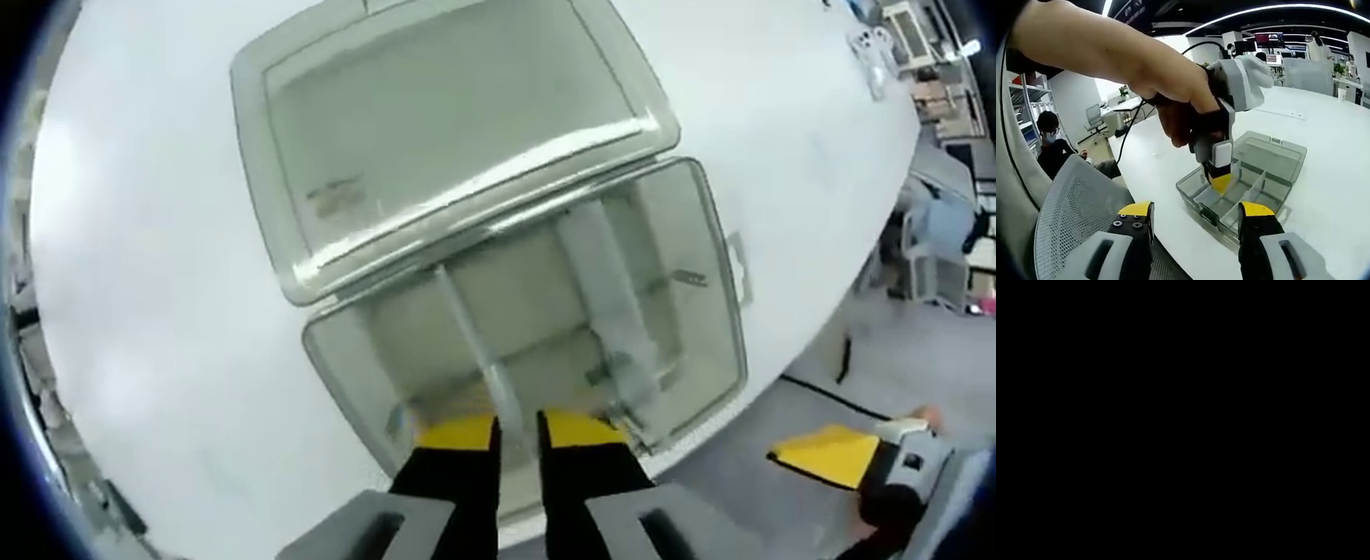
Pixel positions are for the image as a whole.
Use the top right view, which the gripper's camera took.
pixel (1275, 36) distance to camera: 168.1 centimetres
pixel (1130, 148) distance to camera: 51.1 centimetres
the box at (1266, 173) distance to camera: 19.5 centimetres
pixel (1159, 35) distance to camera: 388.3 centimetres
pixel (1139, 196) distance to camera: 28.7 centimetres
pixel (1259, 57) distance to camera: 166.8 centimetres
